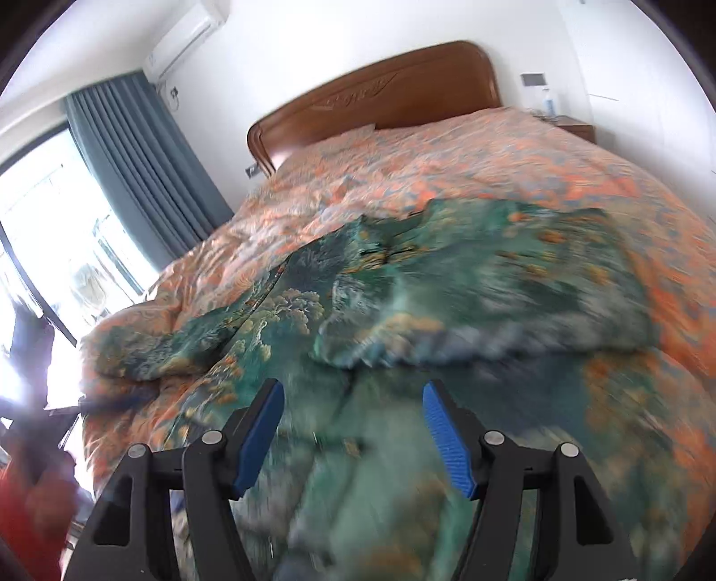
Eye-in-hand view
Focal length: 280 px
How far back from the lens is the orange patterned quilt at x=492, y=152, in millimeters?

Approximately 657 mm.

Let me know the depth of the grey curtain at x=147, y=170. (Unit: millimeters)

1580 mm, roughly.

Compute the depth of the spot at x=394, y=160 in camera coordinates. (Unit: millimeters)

I'd estimate 954 mm.

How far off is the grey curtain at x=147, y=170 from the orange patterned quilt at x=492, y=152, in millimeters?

About 2315 mm, straight-line.

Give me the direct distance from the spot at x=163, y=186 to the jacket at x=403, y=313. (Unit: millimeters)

Looks like 2375 mm.

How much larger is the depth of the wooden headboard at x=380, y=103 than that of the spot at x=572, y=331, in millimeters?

About 1312 mm.

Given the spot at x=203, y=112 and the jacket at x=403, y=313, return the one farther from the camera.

The spot at x=203, y=112 is more distant.

